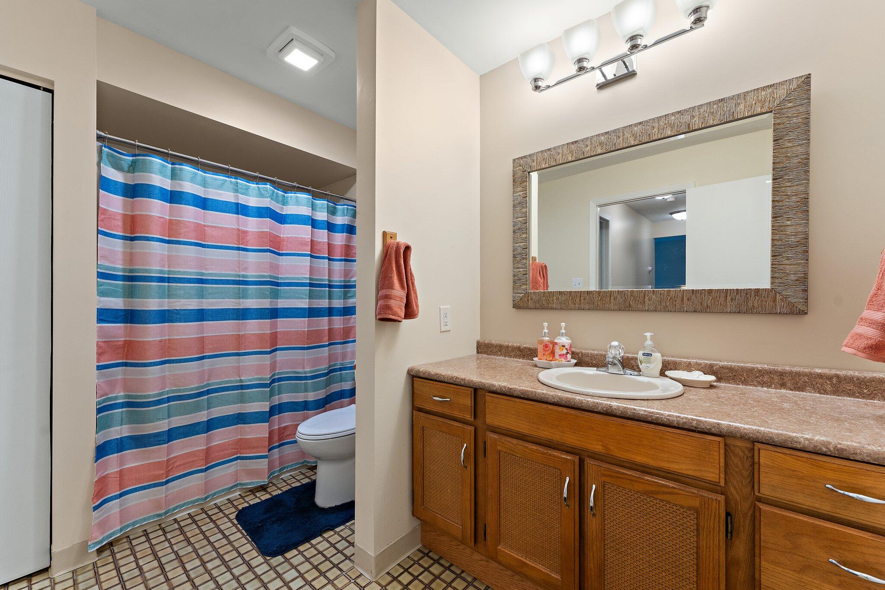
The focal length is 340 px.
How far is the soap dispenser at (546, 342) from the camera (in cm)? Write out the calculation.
Opposite edges: (545, 322), (544, 361)
Actual size ≈ 18.5 cm
Apparent size = sqrt((545 - 544)^2 + (361 - 322)^2) = 39 px
Depth = focal length * actual size / apparent size = 340 * 18.5 / 39 = 161.3 cm
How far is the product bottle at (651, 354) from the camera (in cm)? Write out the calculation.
Opposite edges: (649, 332), (649, 377)
Actual size ≈ 17.3 cm
Apparent size = 377 - 332 = 45 px
Depth = focal length * actual size / apparent size = 340 * 17.3 / 45 = 130.7 cm
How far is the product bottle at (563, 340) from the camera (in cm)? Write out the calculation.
Opposite edges: (562, 323), (562, 361)
Actual size ≈ 18.0 cm
Apparent size = 361 - 323 = 38 px
Depth = focal length * actual size / apparent size = 340 * 18.0 / 38 = 161.1 cm
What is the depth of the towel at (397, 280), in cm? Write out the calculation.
Opposite edges: (400, 241), (396, 321)
Actual size ≈ 33.1 cm
Apparent size = sqrt((400 - 396)^2 + (321 - 241)^2) = 80 px
Depth = focal length * actual size / apparent size = 340 * 33.1 / 80 = 140.7 cm
